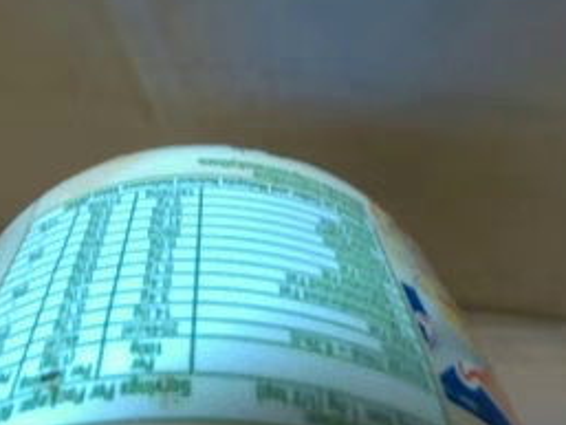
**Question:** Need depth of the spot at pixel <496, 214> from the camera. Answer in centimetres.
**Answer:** around 26.7 cm

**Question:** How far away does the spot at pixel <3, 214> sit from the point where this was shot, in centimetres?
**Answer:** around 35.9 cm

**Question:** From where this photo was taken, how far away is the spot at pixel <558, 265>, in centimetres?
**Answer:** around 28.7 cm

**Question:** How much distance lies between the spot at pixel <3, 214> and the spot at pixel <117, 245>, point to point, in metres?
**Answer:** around 0.306 m

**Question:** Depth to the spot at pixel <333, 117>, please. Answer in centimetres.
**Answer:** around 24.0 cm

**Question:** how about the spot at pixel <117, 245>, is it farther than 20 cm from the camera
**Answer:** no

